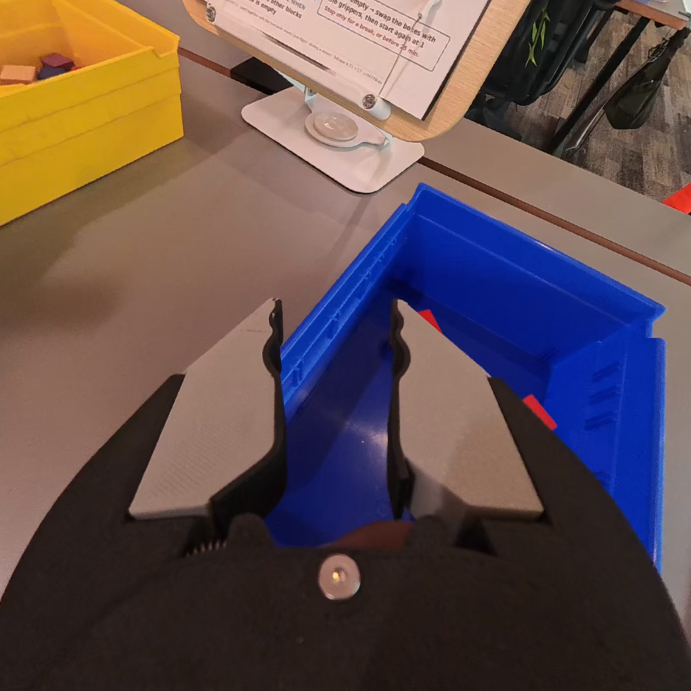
Which has the lower depth value, the blue box at (x=508, y=279) or the spot at (x=575, y=133)?
the blue box at (x=508, y=279)

depth of the spot at (x=575, y=353)
In mm, please. Roughly is fine. Don't use digits.
three hundred thirty-one millimetres

what is distance of the spot at (x=617, y=6) to the camera
In mm, please. Roughly is fine. Don't use digits.
one thousand four hundred eighty-nine millimetres

Would you say the spot at (x=405, y=42) lies more than 700 millimetres from where the camera is?
no

Find out if the spot at (x=411, y=453) is farther than 40 millimetres from the camera
yes

the spot at (x=585, y=12) further from lens than the spot at (x=231, y=218)
yes

Please determine how far apart the spot at (x=575, y=133) and the blue box at (x=508, y=279) are. In mm, please. Roughly is fine. Don't use digits.
two thousand two hundred twenty-eight millimetres

